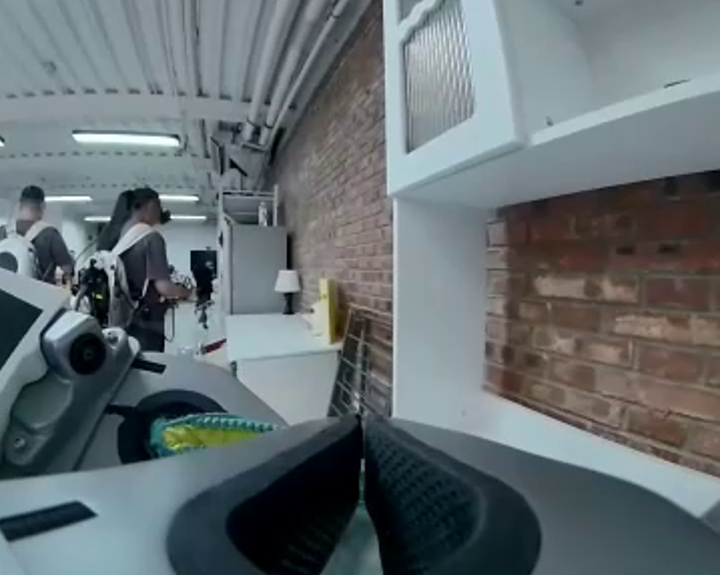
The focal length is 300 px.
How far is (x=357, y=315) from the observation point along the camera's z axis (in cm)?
134.3

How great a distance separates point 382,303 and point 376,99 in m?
0.932

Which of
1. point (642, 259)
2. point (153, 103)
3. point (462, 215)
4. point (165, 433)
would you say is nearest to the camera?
point (165, 433)

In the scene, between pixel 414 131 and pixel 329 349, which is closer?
pixel 414 131

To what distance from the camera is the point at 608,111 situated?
0.204 metres

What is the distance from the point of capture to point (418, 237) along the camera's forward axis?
578 mm

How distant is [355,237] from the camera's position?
1480mm

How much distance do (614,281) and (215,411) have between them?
0.624 m

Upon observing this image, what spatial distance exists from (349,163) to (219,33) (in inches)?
68.45

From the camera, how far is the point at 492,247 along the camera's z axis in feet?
2.370

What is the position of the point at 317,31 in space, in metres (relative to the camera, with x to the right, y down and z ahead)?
(-0.266, -1.568, 1.506)

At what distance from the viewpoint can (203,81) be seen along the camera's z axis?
245.6cm

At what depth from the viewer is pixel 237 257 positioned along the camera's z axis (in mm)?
2559

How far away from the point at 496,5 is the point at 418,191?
0.311m

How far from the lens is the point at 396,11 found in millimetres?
487

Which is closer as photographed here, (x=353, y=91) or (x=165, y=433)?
(x=165, y=433)

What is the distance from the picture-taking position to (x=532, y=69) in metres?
0.299

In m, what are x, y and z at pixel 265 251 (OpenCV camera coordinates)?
(-0.846, -0.320, 2.648)

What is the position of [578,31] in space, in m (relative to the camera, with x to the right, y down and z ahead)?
(0.391, -0.457, 0.366)

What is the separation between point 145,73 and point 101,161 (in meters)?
1.974

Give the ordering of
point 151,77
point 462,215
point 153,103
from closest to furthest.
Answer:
point 462,215 < point 151,77 < point 153,103

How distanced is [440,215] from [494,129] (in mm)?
287
